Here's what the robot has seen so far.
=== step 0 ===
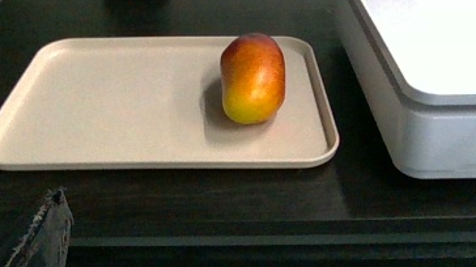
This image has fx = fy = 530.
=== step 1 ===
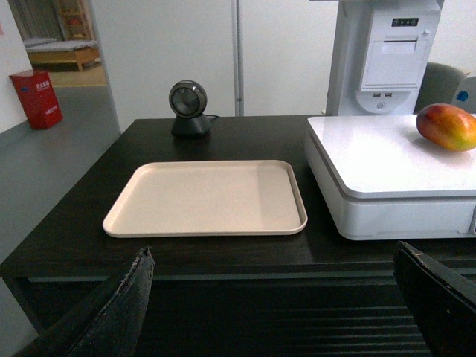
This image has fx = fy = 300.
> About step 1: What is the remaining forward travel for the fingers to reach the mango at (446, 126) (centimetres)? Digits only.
33.3
